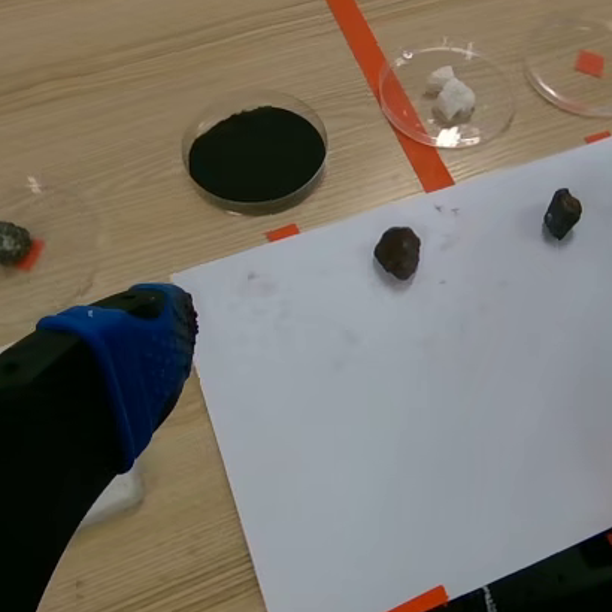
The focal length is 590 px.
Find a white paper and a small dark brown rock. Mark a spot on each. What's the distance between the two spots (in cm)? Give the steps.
White paper: at (442, 429), depth: about 30.1 cm
Small dark brown rock: at (399, 247), depth: about 32.3 cm
Gap across the image: about 9.8 cm
Depth gap = 32.3 - 30.1 = 2.2 cm
Total distance = sqrt(gap across the image^2 + depth gap^2) = sqrt(9.8^2 + 2.2^2) = 10.0 cm
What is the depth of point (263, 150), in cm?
36.7
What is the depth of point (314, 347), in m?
0.316
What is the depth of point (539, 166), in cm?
37.5
